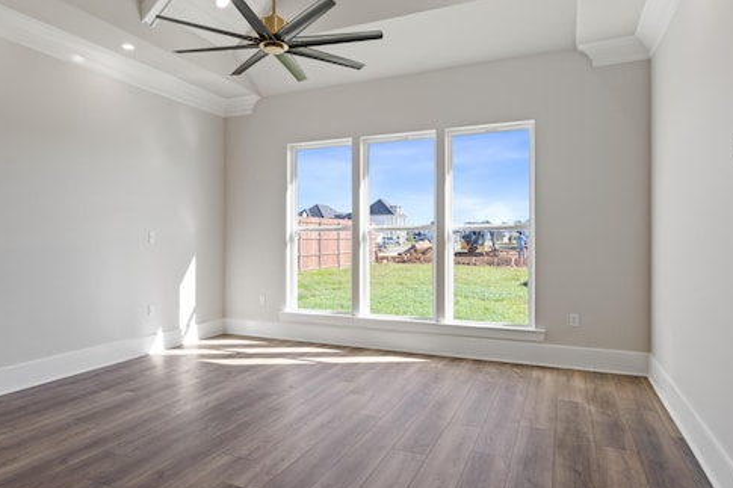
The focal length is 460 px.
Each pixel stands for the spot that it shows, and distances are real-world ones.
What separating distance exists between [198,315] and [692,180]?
4902mm

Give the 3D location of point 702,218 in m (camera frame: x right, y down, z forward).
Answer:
(1.85, -0.14, 2.60)

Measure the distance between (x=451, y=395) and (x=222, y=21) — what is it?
3.92 meters

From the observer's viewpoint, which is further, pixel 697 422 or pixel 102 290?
pixel 102 290

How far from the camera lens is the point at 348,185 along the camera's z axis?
209 inches

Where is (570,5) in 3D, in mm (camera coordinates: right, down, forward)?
(1626, -1912, 3709)

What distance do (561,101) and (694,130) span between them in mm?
1703

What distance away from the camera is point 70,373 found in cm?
396

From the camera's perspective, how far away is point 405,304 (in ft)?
16.6

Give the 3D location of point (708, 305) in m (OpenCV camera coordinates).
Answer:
(1.81, 0.33, 2.51)

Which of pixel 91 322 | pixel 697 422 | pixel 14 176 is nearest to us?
pixel 697 422

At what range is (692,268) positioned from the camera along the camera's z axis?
9.09 ft

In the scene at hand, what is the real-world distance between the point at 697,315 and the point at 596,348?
1.58m

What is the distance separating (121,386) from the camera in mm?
3731

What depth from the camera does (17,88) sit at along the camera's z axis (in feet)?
11.7

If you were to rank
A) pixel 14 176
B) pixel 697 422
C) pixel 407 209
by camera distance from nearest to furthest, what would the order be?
pixel 697 422 → pixel 14 176 → pixel 407 209

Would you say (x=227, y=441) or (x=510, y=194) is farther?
(x=510, y=194)

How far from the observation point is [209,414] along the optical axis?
10.3ft

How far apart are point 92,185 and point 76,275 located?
836 millimetres

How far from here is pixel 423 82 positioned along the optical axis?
4.81m

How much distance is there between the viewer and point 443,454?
103 inches

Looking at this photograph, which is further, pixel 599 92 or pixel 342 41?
pixel 599 92

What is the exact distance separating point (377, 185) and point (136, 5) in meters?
2.82
